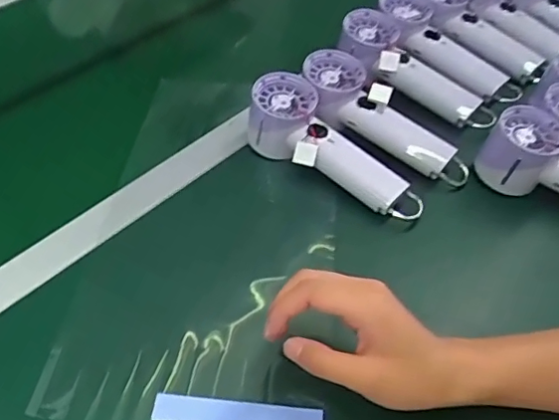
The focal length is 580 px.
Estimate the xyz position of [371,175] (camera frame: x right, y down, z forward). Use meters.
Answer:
(0.085, -0.032, 0.533)

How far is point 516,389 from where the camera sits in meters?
0.378

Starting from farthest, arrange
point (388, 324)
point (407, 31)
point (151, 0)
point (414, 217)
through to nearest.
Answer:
point (151, 0), point (407, 31), point (414, 217), point (388, 324)

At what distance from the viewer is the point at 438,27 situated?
26.16 inches

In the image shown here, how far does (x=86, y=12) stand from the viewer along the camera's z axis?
1.268 metres

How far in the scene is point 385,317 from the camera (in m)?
0.364

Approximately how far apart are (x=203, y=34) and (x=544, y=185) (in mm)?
974

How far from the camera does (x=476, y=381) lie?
0.370 metres

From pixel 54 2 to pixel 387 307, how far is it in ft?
3.785

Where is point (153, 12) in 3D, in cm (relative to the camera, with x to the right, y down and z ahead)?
(-27.2, -42.8, 125.2)

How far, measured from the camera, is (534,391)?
380 mm

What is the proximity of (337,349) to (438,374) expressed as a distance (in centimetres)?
6.4

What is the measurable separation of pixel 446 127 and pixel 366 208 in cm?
15.2

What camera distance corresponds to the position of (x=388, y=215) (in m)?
0.524

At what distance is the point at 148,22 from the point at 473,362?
113.1 centimetres

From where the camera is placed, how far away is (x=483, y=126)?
0.599m

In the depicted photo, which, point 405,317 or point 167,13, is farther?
point 167,13

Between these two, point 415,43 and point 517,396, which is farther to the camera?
point 415,43

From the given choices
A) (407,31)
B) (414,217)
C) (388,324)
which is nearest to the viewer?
(388,324)

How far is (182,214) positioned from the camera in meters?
0.531

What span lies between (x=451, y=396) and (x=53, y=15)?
1219 mm

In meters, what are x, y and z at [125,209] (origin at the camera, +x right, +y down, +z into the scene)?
(-0.143, 0.000, 0.537)
